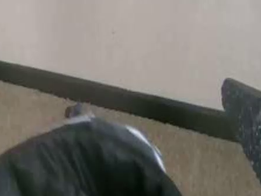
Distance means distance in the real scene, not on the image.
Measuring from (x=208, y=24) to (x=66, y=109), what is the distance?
14.06 inches

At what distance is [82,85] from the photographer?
67.2 cm

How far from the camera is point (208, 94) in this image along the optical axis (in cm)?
61.0

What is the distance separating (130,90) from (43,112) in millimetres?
219

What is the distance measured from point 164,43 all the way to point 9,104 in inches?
16.07

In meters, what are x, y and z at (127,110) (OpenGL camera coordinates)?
(-0.011, -0.023, -0.682)

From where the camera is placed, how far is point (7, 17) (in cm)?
59.9

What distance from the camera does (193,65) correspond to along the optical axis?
0.571 meters

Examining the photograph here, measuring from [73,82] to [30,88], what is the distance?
0.431ft

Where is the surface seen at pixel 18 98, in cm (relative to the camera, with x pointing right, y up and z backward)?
(-29.0, -0.1, -70.2)

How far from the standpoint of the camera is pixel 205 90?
60.5 centimetres

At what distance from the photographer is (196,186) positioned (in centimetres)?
62.4

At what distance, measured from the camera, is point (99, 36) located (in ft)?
1.901

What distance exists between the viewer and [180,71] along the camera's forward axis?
58.8 centimetres

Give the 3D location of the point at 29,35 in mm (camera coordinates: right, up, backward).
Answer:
(-233, 108, -620)

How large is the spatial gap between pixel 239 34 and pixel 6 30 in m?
0.484

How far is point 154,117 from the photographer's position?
26.65 inches

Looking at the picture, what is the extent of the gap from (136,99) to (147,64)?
0.087 metres
